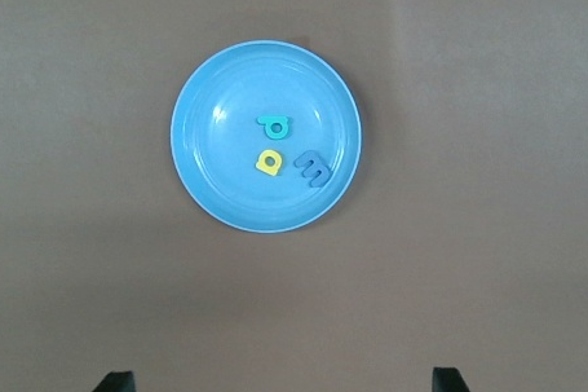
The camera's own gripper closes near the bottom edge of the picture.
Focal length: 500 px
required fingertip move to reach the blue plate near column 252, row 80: left by 59 millimeters / up by 144 millimeters / forward by 376 millimeters
